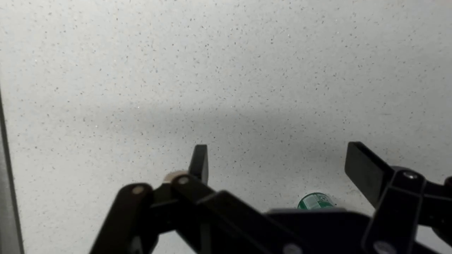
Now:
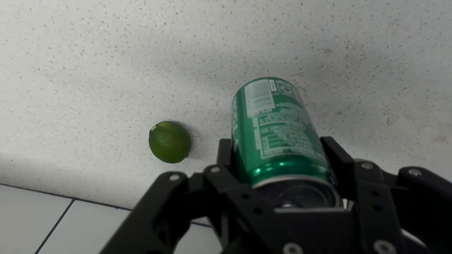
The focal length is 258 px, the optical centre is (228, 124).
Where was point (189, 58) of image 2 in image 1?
[256, 184]
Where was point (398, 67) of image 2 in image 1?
[432, 160]
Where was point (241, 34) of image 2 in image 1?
[298, 158]
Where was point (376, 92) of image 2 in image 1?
hidden
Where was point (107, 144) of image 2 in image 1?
out of view
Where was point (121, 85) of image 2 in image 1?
hidden
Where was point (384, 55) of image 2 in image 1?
[418, 153]
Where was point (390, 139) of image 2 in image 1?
hidden
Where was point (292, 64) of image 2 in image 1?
[344, 173]
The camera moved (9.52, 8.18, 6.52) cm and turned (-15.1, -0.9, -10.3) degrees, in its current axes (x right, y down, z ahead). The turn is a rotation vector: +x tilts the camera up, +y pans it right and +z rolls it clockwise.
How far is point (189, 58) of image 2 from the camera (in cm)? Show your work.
In image 1: (256, 184)
Lens distortion: small
Corrected for the turn = (256, 184) rotated by (15.1, 0.9, 10.3) degrees = (254, 120)
Shift in x = 254 - 189 = 65 px
Pixels from centre = 254 - 228 = 26 px
Depth = (focal length · move right - pixels from centre · move ahead) / shift = (258 · 9.52 - 26 · 6.52) / 65 = (2456.16 - 169.52) / 65 = 2286.64 / 65 = 35.2 cm
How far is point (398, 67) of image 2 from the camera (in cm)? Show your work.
In image 1: (432, 160)
Lens distortion: small
Corrected for the turn = (432, 160) rotated by (15.1, 0.9, 10.3) degrees = (431, 128)
Shift in y = 128 - 67 = 61 px
Pixels from centre = 128 - 124 = 4 px
Depth = (focal length · move down - pixels from centre · move ahead) / shift = (258 · 8.18 - 4 · 6.52) / 61 = (2110.44 - 26.08) / 61 = 2084.36 / 61 = 34.2 cm
